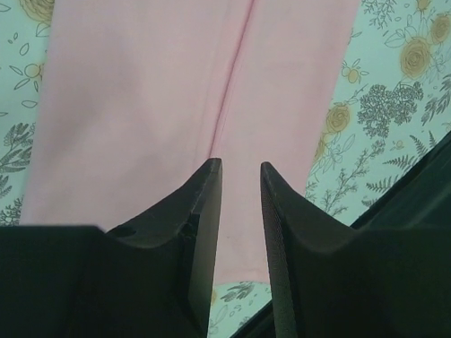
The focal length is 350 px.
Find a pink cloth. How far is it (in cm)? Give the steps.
Location: (203, 20)
Edge pixels: (52, 31), (328, 102)
Size in the image = √((328 − 52)² + (102 − 31)²) = 285 px
Real size ≈ 23.1 cm
Distance from the camera = focal length × real size / size in the image = 350 × 23.1 / 285 = 28.4 cm
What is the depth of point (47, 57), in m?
0.23
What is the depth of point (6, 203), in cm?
24.7
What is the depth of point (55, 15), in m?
0.23
